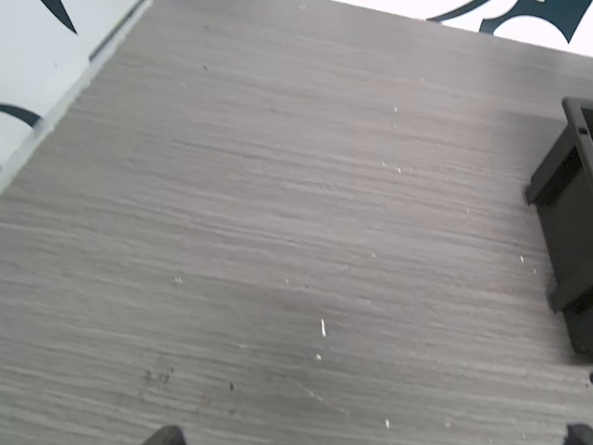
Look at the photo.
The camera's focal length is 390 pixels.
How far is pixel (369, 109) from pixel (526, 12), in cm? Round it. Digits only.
27
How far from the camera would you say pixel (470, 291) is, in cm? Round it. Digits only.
26
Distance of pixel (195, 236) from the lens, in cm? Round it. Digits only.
30
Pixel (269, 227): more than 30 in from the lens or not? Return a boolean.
False
